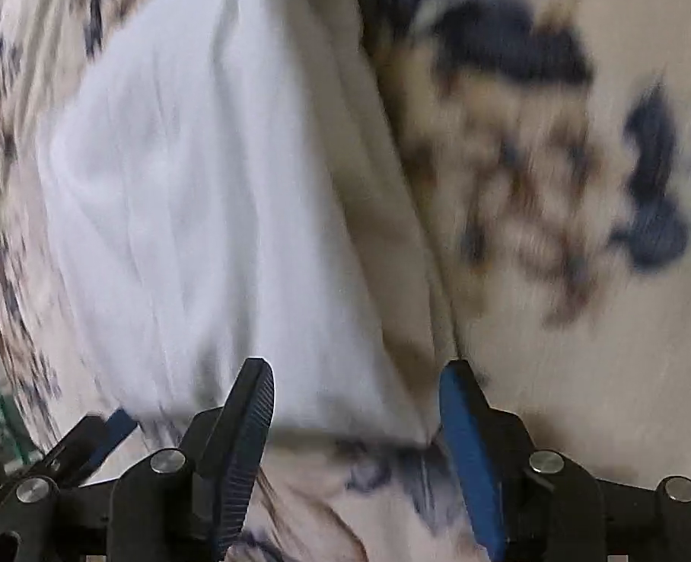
When the spot at pixel (431, 57) and the spot at pixel (129, 48) are compared by camera distance, the farther is the spot at pixel (129, 48).
Measured from the camera, the spot at pixel (533, 331) is 150 millimetres away.
Measured from the camera, the spot at pixel (334, 151) is 142 millimetres away.
Going straight from the spot at pixel (431, 57) to the spot at pixel (334, 151) covers 50 millimetres.
The z-distance from the camera to the spot at pixel (528, 288) is 148 millimetres.
Seen from the camera, of the spot at pixel (18, 87) and the spot at pixel (263, 554) the further one is the spot at pixel (18, 87).
The spot at pixel (528, 288) lies at a distance from the spot at pixel (533, 331) of about 15 millimetres.
